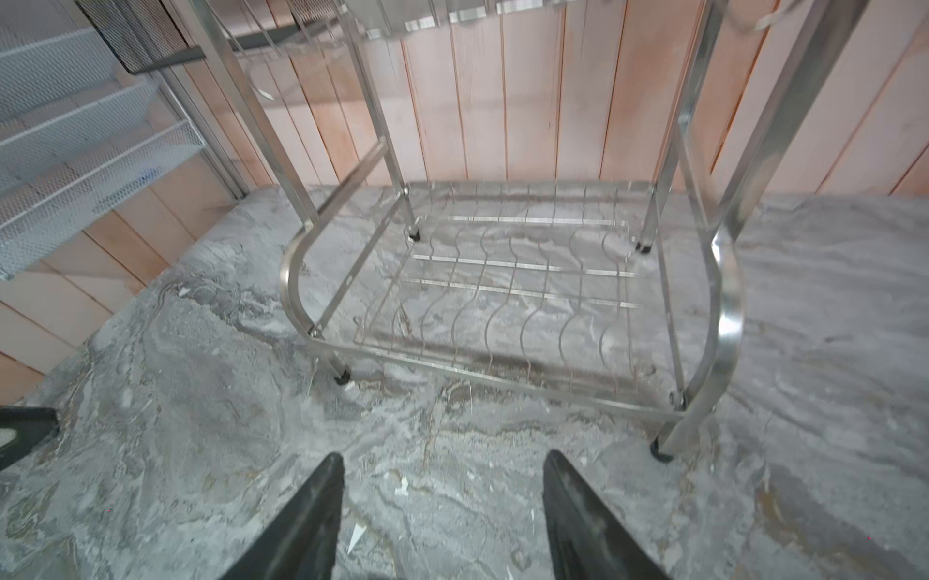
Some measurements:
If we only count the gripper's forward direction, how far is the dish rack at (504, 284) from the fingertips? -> roughly 12.4 in
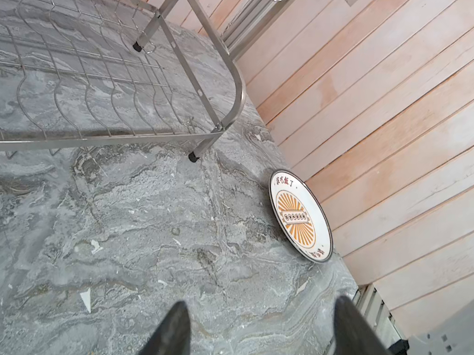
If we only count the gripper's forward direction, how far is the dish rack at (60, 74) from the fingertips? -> roughly 13.1 in
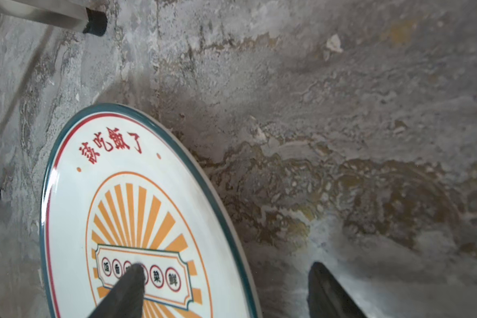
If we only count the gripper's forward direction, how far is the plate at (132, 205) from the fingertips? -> roughly 2.8 in
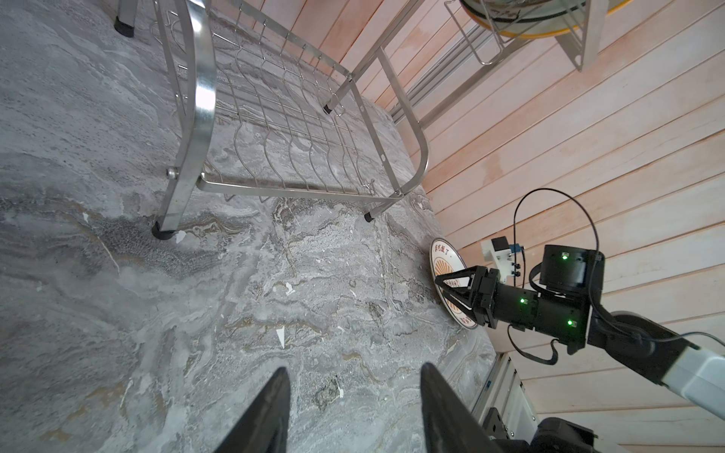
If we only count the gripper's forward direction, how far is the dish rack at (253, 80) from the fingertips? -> roughly 15.0 in
